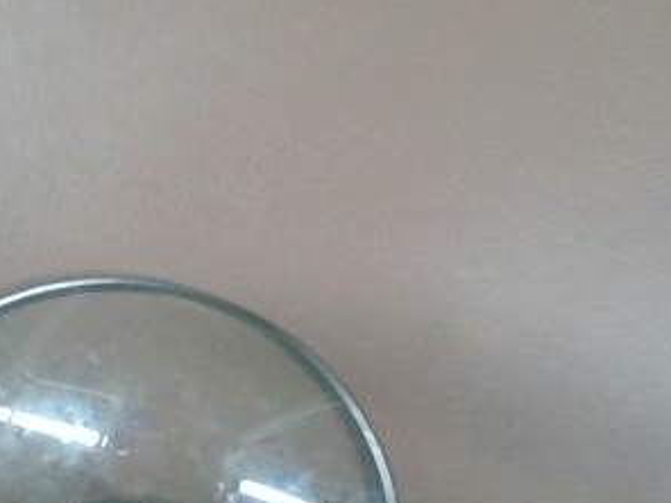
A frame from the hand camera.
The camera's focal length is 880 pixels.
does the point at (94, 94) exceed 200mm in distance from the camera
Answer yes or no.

Yes.

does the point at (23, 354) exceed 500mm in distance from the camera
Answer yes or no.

No.

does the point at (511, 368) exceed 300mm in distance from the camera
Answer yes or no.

Yes.

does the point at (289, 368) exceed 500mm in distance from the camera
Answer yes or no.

No.

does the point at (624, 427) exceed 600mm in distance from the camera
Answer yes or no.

No.

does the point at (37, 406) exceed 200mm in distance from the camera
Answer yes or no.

Yes.

